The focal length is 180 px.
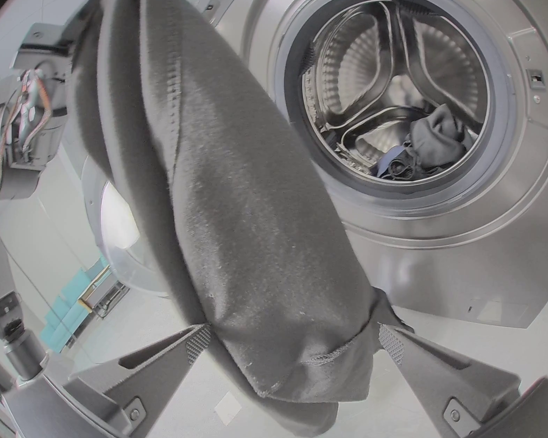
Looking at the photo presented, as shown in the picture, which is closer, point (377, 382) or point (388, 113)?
point (377, 382)

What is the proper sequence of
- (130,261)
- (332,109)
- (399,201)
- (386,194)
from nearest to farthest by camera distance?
(399,201) → (386,194) → (130,261) → (332,109)

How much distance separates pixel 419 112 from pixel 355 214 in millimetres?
328

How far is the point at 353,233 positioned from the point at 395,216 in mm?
94

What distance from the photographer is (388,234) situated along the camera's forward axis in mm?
284

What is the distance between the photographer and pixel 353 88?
41.1cm

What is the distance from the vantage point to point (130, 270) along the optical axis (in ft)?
1.153

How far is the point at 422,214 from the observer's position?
0.218 meters

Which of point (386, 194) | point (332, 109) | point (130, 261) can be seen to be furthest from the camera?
point (332, 109)

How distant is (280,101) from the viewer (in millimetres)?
270

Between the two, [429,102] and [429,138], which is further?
[429,102]

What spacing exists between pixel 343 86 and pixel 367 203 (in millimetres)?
383

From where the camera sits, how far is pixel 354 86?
405 mm

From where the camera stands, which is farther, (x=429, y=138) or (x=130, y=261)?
(x=130, y=261)

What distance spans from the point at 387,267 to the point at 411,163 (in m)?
0.210

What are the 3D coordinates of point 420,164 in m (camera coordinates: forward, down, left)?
(0.253, -0.102, -0.251)

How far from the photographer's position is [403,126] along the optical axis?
0.381m

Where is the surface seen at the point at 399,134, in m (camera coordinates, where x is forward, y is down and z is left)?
(0.403, -0.237, -0.332)

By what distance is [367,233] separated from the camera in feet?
1.020

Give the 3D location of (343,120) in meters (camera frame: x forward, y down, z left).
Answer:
(0.494, -0.303, -0.203)

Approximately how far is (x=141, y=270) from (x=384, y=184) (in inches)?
21.39

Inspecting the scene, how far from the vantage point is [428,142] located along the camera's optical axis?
245 mm

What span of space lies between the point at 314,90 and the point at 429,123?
0.344 meters
